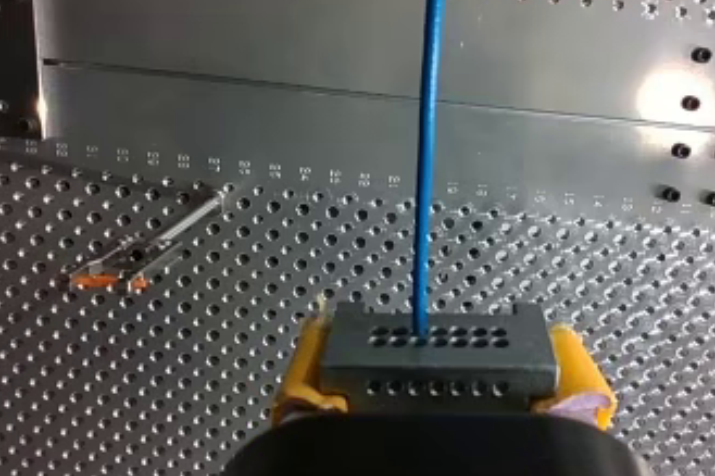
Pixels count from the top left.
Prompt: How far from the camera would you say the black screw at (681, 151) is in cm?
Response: 43.4

